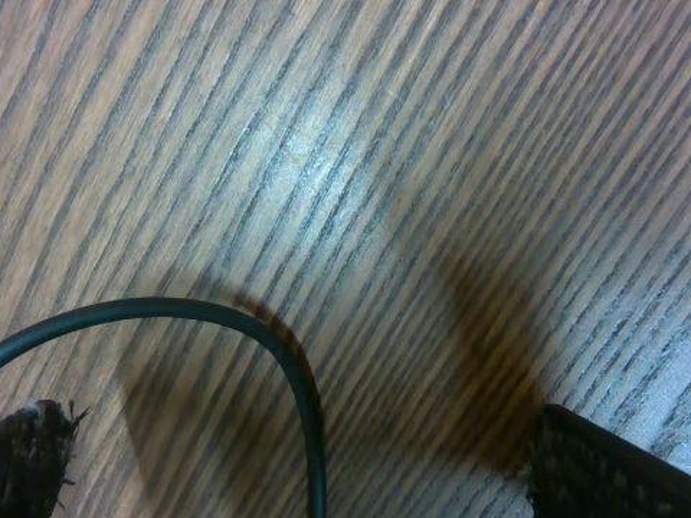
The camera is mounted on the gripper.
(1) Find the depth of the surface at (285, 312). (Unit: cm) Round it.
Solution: 11 cm.
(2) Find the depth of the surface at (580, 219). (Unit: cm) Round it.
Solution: 10 cm.
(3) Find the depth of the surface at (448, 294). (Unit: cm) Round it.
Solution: 10 cm.
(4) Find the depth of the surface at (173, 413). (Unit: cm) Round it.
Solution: 11 cm.
